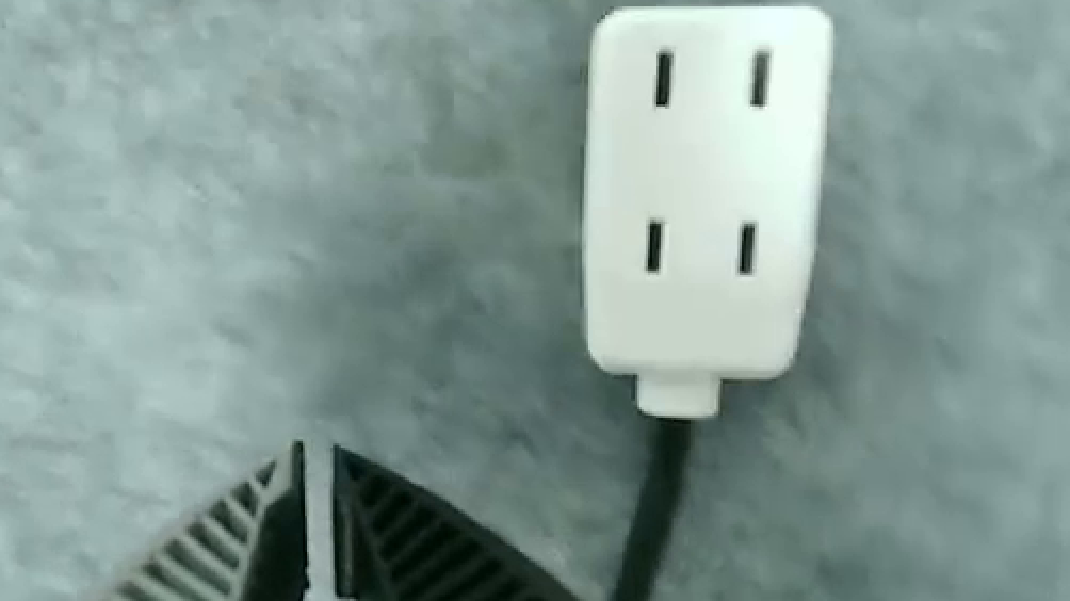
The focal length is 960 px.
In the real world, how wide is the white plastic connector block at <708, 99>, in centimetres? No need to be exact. 3
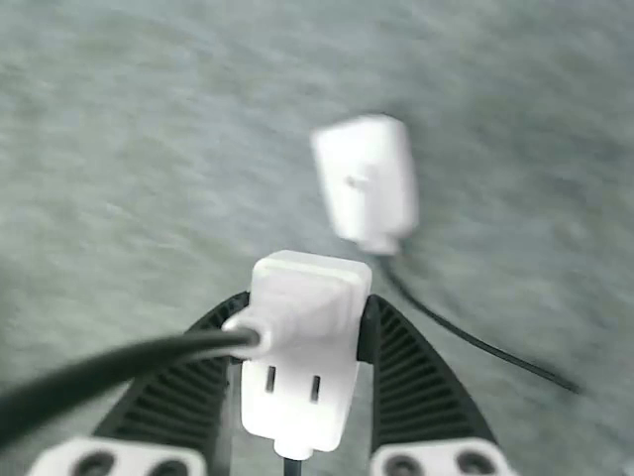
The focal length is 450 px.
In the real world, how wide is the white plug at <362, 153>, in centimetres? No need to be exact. 4
